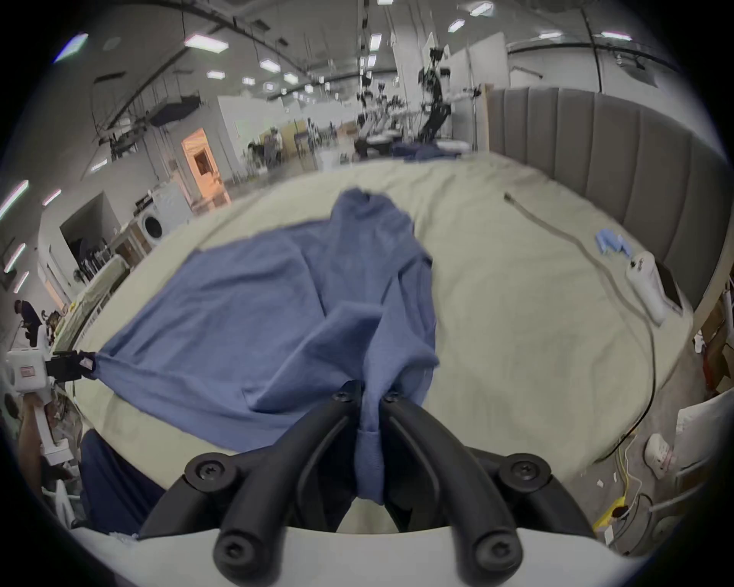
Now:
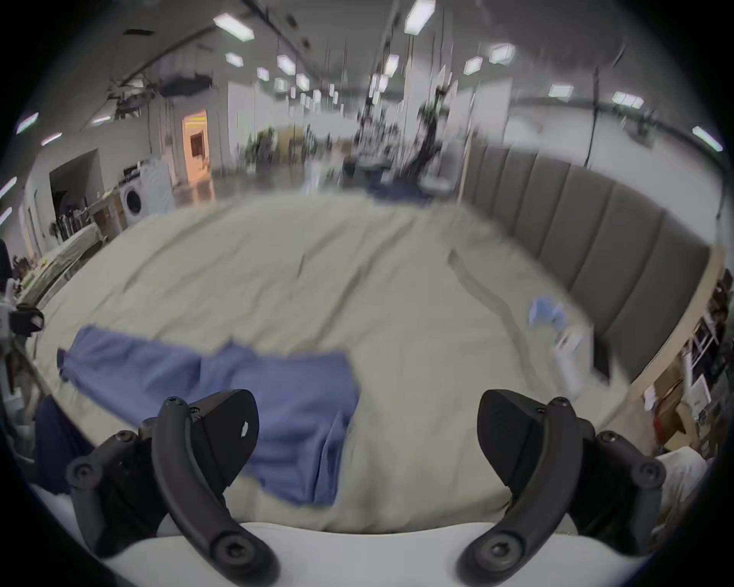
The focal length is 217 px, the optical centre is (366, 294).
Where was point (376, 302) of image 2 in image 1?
[454, 245]
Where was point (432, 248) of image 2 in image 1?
[485, 193]
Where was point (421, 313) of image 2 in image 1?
[503, 250]
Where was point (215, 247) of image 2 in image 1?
[250, 232]
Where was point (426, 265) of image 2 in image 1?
[486, 207]
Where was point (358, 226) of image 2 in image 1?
[399, 184]
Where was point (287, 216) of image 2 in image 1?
[319, 190]
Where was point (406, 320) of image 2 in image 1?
[492, 258]
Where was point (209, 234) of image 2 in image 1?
[240, 224]
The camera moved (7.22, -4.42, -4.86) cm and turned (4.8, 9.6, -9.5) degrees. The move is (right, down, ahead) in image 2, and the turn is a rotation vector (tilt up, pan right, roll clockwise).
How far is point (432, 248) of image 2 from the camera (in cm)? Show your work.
In image 1: (485, 193)
Lens distortion: too large to triangulate
Depth by eye ≈ 58.6 cm
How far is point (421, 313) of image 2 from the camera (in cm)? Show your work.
In image 1: (503, 250)
Lens distortion: too large to triangulate
Depth by eye ≈ 37.7 cm
